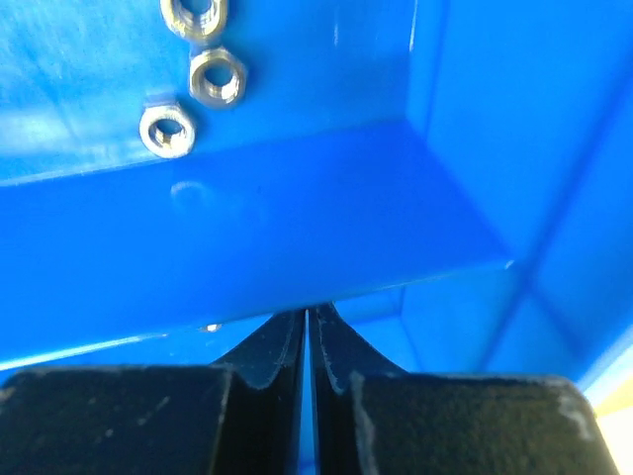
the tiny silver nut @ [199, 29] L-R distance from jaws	left: 0.024 m
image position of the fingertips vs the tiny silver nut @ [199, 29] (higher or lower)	lower
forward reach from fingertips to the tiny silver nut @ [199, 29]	0.017 m
